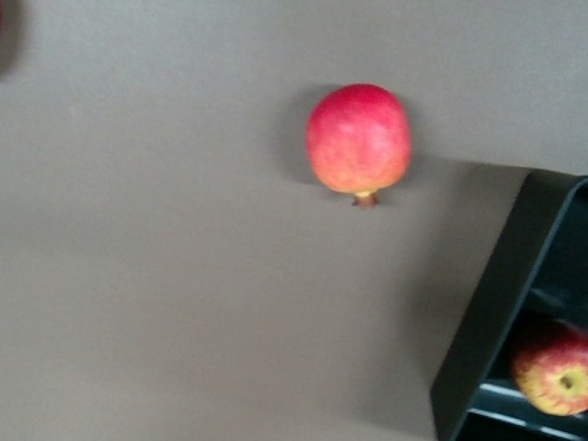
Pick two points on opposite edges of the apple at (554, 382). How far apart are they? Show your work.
Real span ≈ 7.1 cm
Endpoints: (540, 411), (581, 329)
Span in the image = √((581 − 540)² + (411 − 329)²) = 92 px
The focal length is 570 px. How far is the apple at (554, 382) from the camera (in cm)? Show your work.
Depth = focal length × real span ÷ span in the image = 570 × 7.1 ÷ 92 = 44.0 cm
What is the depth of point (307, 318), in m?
0.506
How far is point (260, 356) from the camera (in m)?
0.523
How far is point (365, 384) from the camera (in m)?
0.524
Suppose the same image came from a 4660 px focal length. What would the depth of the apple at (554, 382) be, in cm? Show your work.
Depth = focal length × real span ÷ span in the image = 4660 × 7.1 ÷ 92 = 359.6 cm
